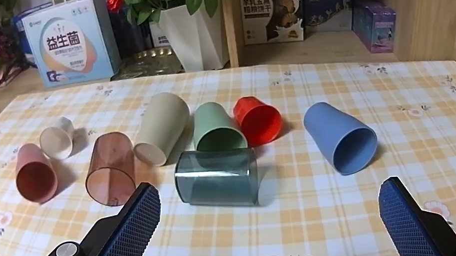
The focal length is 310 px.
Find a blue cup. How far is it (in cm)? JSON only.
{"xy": [341, 138], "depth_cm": 37.2}
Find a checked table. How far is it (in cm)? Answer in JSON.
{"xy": [447, 94], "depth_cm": 55.4}
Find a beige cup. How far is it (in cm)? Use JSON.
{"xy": [162, 128], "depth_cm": 43.7}
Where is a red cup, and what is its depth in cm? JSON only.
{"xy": [258, 119], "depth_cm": 47.6}
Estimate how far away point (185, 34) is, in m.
0.662
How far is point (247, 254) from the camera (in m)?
0.313
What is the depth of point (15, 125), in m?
0.571
